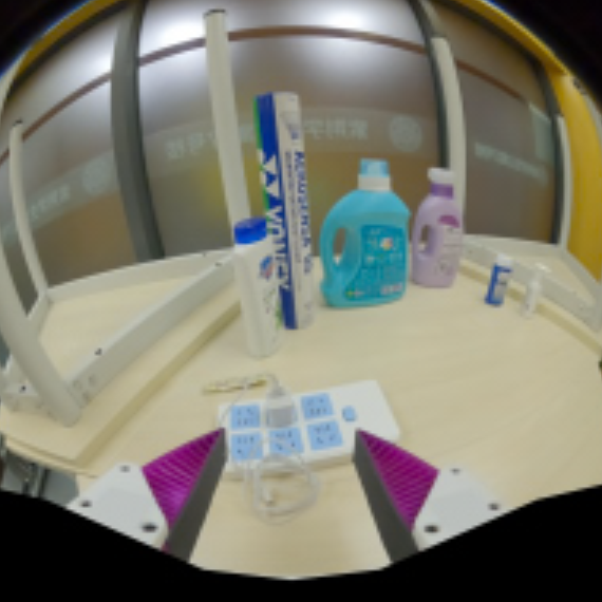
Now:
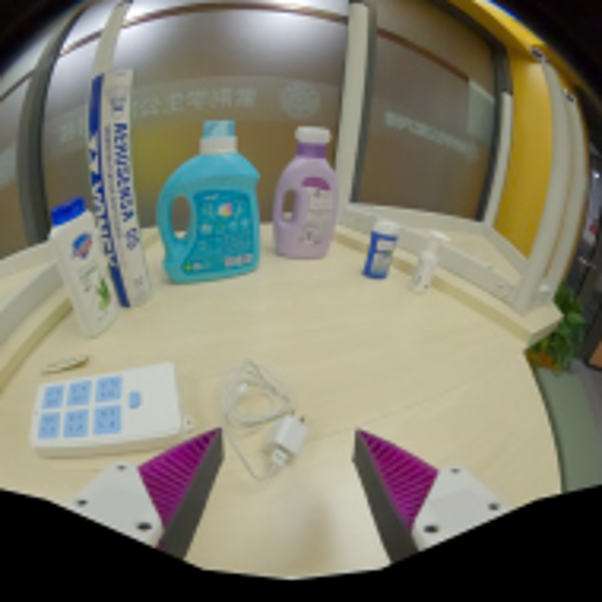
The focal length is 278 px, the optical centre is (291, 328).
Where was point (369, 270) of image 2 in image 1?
[490, 299]
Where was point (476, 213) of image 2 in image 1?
[551, 236]
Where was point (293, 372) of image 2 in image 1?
[460, 386]
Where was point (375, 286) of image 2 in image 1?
[494, 313]
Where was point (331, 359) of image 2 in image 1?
[483, 375]
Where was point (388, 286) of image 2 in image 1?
[503, 312]
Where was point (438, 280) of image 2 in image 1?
[541, 306]
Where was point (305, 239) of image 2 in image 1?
[439, 270]
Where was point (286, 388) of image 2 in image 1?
[459, 398]
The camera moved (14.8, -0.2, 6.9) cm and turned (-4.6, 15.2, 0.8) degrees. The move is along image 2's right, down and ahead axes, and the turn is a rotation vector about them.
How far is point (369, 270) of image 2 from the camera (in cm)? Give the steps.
Match in image 1: (490, 299)
Lens distortion: too large to triangulate
Depth by eye ≈ 52.9 cm
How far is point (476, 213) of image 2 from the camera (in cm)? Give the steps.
Match in image 1: (551, 236)
Lens distortion: too large to triangulate
Depth by eye ≈ 108.1 cm
